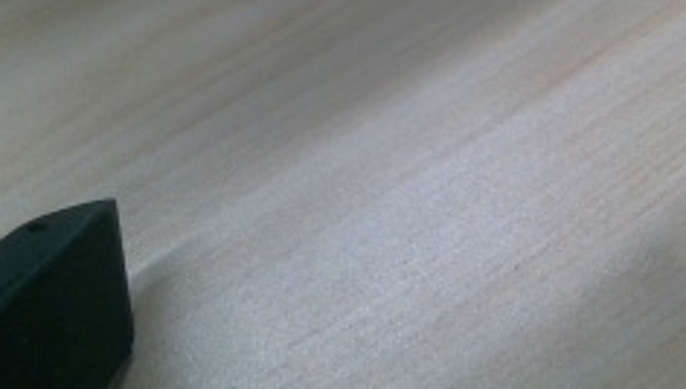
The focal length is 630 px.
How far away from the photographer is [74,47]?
169mm

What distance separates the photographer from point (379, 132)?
14.6 cm

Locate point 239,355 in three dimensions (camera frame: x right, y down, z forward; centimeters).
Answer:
(-2.0, 3.1, 12.4)

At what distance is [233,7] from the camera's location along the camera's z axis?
0.563ft

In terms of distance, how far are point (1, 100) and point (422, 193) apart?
4.29 inches

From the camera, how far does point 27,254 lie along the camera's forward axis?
8.0 centimetres

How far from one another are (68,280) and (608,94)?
0.124 meters

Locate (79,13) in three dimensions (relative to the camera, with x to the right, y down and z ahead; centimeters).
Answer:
(-7.2, -5.0, 17.6)

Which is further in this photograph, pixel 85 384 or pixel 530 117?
pixel 530 117

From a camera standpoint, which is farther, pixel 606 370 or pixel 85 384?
pixel 606 370

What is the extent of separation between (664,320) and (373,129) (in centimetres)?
7.3

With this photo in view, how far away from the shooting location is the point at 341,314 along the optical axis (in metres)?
0.127

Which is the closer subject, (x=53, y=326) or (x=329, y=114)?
(x=53, y=326)

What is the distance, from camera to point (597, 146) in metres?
0.142

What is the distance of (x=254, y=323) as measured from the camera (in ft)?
0.415

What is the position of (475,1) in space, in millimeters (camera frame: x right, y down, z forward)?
(35, -51, 165)

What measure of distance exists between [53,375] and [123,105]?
90 millimetres

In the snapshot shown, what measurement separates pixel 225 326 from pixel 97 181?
49 millimetres

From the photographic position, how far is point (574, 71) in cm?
15.2

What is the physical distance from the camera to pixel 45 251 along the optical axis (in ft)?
0.266

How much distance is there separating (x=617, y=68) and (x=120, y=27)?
0.130 meters
